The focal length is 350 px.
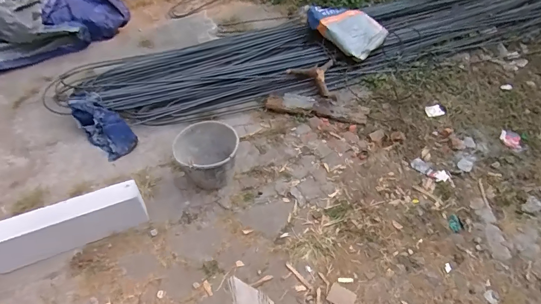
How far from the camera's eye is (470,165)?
5.673 feet

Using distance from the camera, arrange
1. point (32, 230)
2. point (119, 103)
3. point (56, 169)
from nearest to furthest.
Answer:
point (32, 230), point (56, 169), point (119, 103)

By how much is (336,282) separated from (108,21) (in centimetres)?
199.9

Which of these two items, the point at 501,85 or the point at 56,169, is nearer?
the point at 56,169

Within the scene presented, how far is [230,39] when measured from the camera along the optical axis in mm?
2341

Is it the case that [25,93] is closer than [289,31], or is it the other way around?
[25,93]

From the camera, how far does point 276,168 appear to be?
1.732 meters

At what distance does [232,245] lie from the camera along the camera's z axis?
4.848 ft

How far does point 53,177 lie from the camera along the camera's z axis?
1.631m

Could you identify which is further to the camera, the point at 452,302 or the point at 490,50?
the point at 490,50

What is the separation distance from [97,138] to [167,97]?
1.398ft

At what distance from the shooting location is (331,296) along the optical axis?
1350 millimetres

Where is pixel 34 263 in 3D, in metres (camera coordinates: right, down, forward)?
(-0.885, 0.419, 1.328)

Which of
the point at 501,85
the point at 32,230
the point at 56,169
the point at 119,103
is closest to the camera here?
the point at 32,230

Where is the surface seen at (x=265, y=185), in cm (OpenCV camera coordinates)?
(-2.4, 15.5, 166.6)

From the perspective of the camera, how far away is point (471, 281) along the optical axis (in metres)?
1.350

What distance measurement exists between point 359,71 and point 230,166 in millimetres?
1105

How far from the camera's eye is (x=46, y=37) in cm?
201.9

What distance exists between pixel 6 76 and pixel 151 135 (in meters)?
0.901

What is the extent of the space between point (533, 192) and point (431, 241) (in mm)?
553

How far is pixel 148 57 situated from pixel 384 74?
4.716ft

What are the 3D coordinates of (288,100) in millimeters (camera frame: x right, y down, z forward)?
(101, -295, 2023)

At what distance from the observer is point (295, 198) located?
1.628 m
